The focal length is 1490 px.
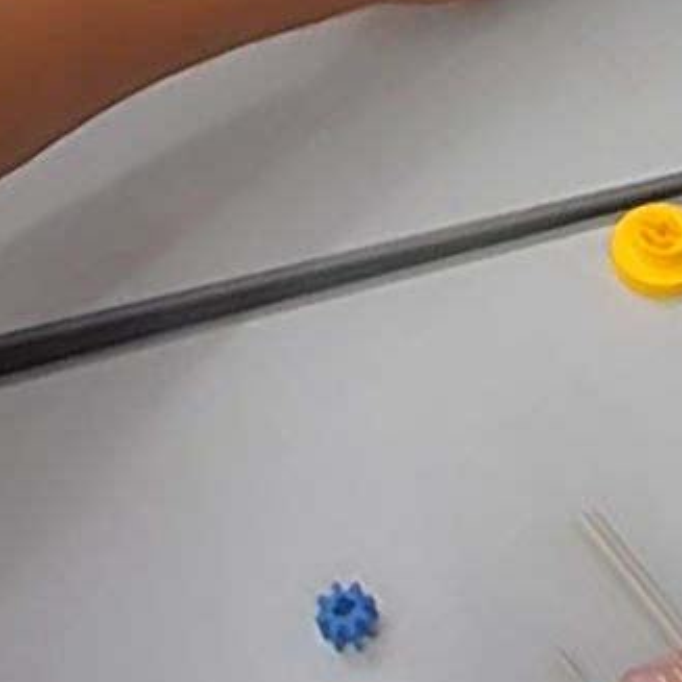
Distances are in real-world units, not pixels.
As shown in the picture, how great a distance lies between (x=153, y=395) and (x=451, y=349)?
98 millimetres

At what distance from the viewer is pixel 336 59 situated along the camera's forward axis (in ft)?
1.836

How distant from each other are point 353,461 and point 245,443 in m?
0.036

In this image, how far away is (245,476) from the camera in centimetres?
46.9

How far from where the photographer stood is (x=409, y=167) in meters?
0.531

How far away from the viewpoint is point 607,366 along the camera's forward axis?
1.537ft

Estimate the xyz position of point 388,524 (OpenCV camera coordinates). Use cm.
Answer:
(1.5, 5.6, 45.5)

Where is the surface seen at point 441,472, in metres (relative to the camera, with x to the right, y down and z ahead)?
(0.031, 0.041, 0.460)

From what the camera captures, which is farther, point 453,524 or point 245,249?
point 245,249

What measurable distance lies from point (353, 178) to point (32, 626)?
0.189 metres

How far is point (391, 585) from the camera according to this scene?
0.445 meters

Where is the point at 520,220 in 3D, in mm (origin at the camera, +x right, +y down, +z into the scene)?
(62, -42, 509)

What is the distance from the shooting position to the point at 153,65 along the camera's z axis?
0.470m

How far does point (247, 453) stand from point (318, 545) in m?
0.039

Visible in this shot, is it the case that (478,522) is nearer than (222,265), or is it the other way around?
(478,522)

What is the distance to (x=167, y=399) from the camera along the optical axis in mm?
488

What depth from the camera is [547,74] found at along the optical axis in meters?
0.550

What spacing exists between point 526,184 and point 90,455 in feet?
0.574

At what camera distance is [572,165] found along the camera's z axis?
20.59 inches

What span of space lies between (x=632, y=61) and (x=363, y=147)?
0.346 feet
